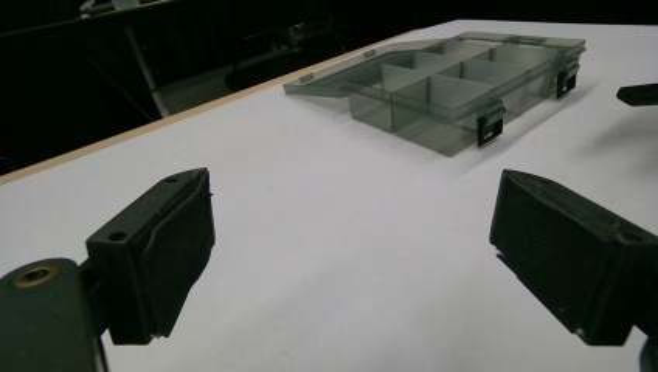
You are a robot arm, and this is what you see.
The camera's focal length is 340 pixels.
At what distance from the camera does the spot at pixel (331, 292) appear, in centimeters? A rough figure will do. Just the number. 18
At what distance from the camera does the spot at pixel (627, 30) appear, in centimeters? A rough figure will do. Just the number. 47
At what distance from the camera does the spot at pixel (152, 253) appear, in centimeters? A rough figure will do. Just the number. 7
